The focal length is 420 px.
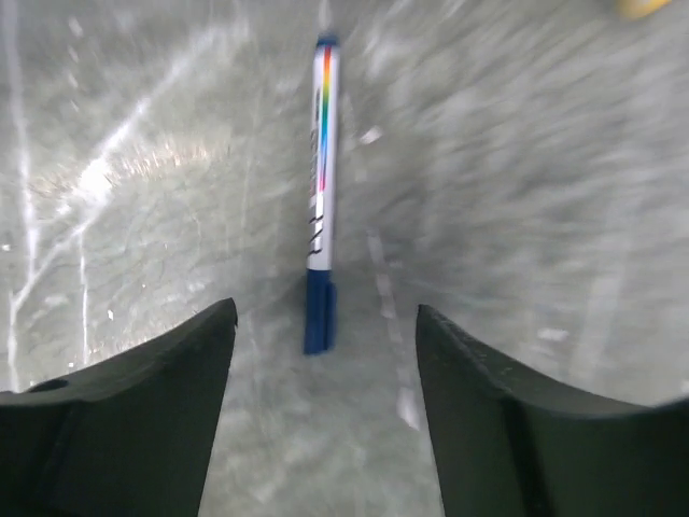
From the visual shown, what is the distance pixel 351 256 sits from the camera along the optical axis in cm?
20.1

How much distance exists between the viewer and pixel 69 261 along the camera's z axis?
0.598 feet

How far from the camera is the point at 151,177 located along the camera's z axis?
181mm

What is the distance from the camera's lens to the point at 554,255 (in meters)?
0.22

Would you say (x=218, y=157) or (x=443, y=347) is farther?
(x=218, y=157)

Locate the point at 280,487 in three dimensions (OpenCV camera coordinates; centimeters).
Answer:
(-3.2, 11.7, 21.6)

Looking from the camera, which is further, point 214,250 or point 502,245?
point 502,245

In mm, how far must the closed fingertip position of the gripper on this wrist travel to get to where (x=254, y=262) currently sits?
59

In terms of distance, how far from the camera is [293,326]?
202mm

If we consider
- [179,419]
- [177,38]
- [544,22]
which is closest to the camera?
[179,419]

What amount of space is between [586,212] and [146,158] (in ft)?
0.70

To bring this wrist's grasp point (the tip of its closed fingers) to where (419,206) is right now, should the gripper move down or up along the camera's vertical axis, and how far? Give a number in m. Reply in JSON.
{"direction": "up", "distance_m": 0.044}

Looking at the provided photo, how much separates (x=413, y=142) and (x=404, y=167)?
0.01 meters

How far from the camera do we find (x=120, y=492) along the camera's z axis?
76mm

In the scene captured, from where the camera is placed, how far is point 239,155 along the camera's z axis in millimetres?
185

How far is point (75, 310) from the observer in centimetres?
18.6

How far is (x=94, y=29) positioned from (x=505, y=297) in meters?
0.22

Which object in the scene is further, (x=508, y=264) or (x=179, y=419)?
(x=508, y=264)

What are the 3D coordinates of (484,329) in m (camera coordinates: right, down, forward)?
(0.073, 0.035, 0.218)

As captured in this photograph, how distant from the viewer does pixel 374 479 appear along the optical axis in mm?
223

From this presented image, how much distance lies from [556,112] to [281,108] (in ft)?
0.43

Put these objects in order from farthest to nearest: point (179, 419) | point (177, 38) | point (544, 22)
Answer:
point (544, 22)
point (177, 38)
point (179, 419)

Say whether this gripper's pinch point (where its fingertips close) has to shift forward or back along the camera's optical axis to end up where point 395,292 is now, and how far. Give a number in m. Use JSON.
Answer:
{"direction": "forward", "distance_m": 0.058}

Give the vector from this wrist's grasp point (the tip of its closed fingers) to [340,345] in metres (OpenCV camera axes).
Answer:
(0.005, 0.024, 0.058)

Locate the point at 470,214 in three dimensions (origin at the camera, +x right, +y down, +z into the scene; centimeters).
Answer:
(6.3, -2.3, 20.6)

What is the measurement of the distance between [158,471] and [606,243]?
22.8 cm

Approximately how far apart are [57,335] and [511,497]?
0.20 m
